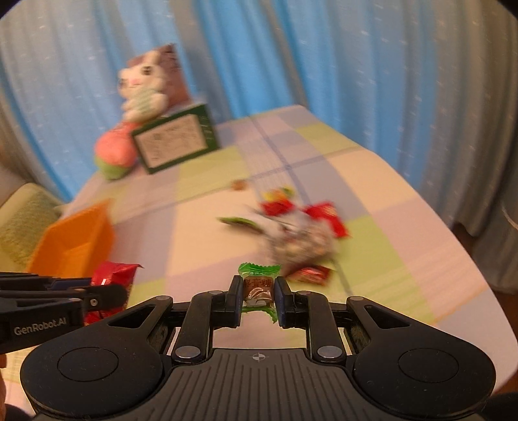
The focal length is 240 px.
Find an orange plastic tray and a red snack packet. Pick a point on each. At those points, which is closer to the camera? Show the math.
Orange plastic tray: at (71, 249), depth ≈ 42.3 cm
Red snack packet: at (320, 211), depth ≈ 31.0 cm
Compare the depths: 31.0 < 42.3
Closer to the camera: red snack packet
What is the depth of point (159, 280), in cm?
31.8
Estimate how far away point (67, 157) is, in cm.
102.4
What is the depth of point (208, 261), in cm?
32.5
